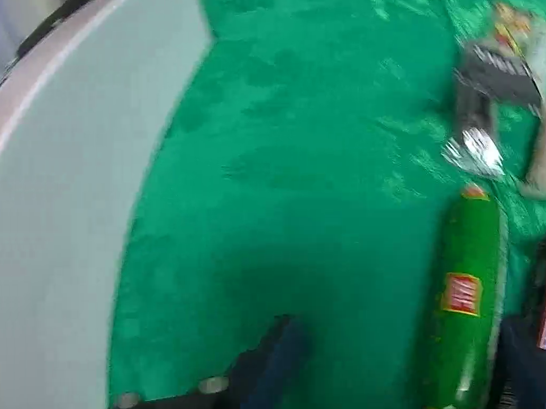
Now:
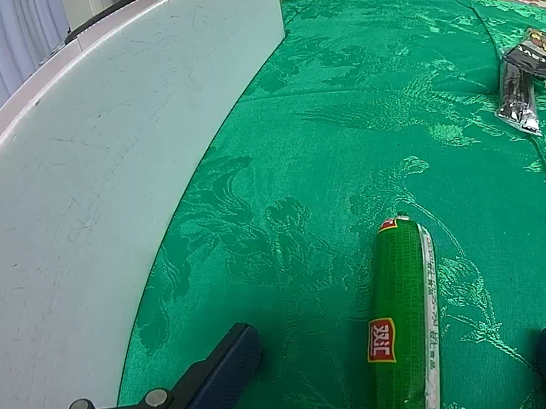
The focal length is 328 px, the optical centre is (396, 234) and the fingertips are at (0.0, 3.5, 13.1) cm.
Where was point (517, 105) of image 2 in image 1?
[472, 135]
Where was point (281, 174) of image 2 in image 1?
[202, 264]
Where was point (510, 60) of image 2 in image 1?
[468, 79]
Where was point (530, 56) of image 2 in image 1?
[494, 66]
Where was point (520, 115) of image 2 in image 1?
[476, 147]
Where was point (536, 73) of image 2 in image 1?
[498, 98]
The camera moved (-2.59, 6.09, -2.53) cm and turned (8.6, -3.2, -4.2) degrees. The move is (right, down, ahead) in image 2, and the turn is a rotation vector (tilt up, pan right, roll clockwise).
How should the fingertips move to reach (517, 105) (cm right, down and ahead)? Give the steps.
Match in image 1: (472, 135)
Lens distortion: too large to triangulate
Depth ≈ 18.8 cm
Right of the camera ≈ 7.8 cm
Down from the camera ≈ -8.2 cm
Offset = (right, down, depth) - fingertips = (7.8, -8.2, 18.8) - (0.0, 3.5, 13.1) = (7.8, -11.7, 5.7) cm
Between the fingers? no
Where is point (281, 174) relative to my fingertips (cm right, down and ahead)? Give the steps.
Match in image 1: (202, 264)
Lens distortion: large, but it mostly cancels out here
Without the rotation = (202, 264) rotated by (-8.6, 3.2, 4.2) degrees = (219, 299)
Parallax in y = 299 - 174 = 125 px
Pixels from centre = 299 - 234 = 65 px
Depth = (focal length * move down - pixels from centre * move ahead) / parallax = (328 * 6.09 - 65 * (-2.53)) / 125 = (1997.52 - (-164.45)) / 125 = 2161.97 / 125 = 17.3 cm
Right of the camera ≈ -6.4 cm
Down from the camera ≈ -3.3 cm
Offset = (right, down, depth) - fingertips = (-6.4, -3.3, 17.3) - (0.0, 3.5, 13.1) = (-6.4, -6.8, 4.2) cm
Between the fingers? no
